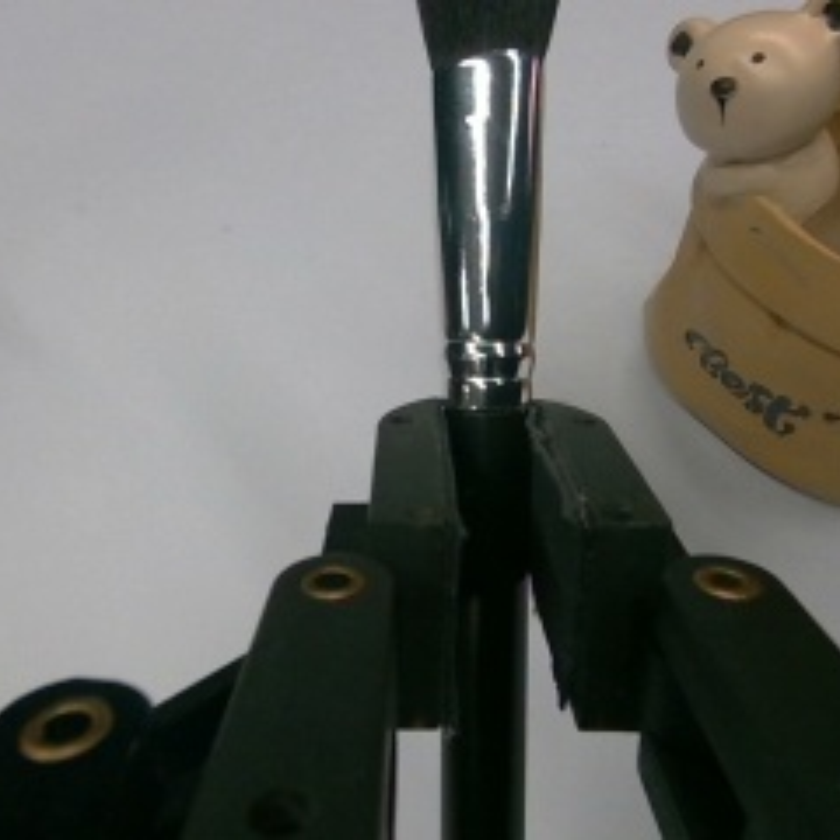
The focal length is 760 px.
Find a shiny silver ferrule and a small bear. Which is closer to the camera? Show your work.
Shiny silver ferrule: at (488, 89), depth ≈ 8.3 cm
Small bear: at (754, 61), depth ≈ 12.6 cm
Compare the depths: 8.3 < 12.6
Closer: shiny silver ferrule
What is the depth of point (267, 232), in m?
0.27
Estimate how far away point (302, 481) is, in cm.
21.4
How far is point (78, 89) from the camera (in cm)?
33.6
